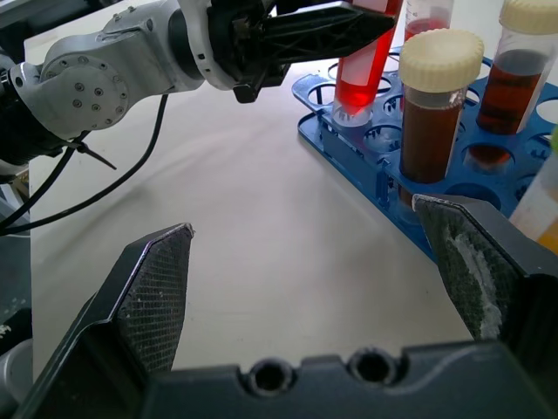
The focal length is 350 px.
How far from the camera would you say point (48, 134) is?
0.231 meters

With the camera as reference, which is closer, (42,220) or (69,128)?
(69,128)

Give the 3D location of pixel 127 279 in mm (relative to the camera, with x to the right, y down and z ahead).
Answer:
(-29, 14, 68)

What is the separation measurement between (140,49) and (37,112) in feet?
0.261

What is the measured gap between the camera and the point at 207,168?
307mm

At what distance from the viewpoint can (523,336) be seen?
0.062 meters

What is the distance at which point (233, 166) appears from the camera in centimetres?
30.5

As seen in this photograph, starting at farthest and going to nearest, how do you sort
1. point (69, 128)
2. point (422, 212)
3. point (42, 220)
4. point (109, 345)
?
point (42, 220), point (69, 128), point (422, 212), point (109, 345)

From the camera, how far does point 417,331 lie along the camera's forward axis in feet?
0.647

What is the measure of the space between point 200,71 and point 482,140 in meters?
0.180

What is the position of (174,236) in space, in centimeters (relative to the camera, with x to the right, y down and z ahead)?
(-2.6, 0.7, 9.1)

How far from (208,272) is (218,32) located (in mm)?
151

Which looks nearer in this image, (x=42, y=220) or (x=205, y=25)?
(x=205, y=25)

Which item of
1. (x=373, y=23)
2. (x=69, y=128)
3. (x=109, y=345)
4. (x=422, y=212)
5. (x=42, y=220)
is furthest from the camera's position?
(x=42, y=220)

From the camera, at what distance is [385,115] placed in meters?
0.252

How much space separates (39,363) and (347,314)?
0.197 meters

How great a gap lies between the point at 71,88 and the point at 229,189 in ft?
0.427

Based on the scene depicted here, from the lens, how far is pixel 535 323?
60 millimetres

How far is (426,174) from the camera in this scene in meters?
0.199

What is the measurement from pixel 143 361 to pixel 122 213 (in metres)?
0.241

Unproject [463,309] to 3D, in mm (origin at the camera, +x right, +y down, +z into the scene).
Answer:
(44, 23, 79)

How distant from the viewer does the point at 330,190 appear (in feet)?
0.898

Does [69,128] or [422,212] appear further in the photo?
[69,128]
